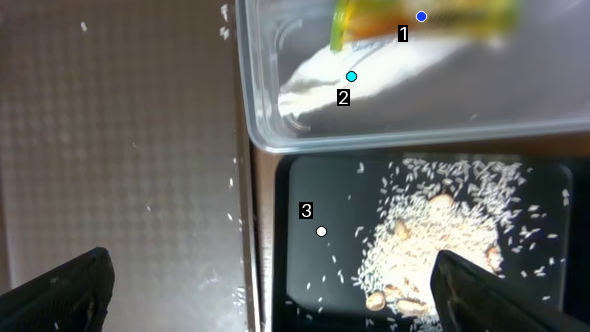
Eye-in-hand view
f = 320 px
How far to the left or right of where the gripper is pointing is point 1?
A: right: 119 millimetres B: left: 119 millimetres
A: right: 119 millimetres

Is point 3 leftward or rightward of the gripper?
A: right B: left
A: right

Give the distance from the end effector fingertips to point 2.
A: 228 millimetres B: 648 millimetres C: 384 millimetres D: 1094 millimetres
A: 228 millimetres

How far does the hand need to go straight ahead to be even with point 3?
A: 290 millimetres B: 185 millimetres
B: 185 millimetres

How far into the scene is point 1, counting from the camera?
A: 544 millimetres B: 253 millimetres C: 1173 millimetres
B: 253 millimetres

